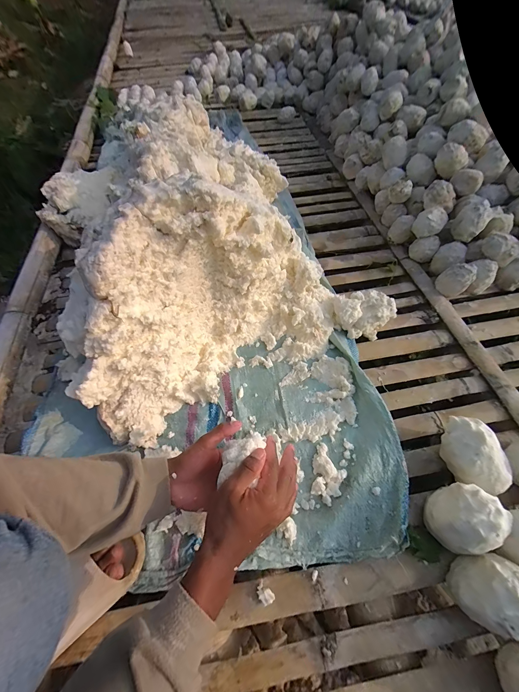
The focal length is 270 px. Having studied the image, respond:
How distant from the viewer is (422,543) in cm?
40.9

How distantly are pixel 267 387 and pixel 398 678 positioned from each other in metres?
0.442

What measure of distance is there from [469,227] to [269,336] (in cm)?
55.0

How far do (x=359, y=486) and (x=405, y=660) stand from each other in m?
0.209

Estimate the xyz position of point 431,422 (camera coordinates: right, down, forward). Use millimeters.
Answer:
(333, 148, 522)

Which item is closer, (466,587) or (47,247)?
(466,587)

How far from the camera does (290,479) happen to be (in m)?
0.363

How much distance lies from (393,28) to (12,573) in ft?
5.754

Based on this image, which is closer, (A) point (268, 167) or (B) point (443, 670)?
(B) point (443, 670)

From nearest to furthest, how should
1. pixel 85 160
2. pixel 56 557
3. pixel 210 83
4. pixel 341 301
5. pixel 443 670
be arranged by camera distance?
pixel 56 557, pixel 443 670, pixel 341 301, pixel 85 160, pixel 210 83

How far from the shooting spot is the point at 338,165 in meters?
1.054

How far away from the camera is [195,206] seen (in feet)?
1.449

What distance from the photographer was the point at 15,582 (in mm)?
137

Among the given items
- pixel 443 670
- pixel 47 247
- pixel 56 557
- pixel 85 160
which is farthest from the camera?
pixel 85 160

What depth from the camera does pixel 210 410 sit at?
55.3cm

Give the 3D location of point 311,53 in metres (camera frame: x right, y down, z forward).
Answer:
(0.254, -1.439, 1.330)

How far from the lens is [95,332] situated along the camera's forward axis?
438mm

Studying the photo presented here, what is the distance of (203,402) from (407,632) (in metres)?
0.462

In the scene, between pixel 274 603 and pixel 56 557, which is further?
pixel 274 603

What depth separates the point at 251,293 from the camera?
1.879 ft

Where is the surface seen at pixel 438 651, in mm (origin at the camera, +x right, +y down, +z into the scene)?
(238, 407, 360)

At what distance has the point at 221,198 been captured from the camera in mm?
437

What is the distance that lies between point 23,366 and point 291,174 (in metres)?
1.588
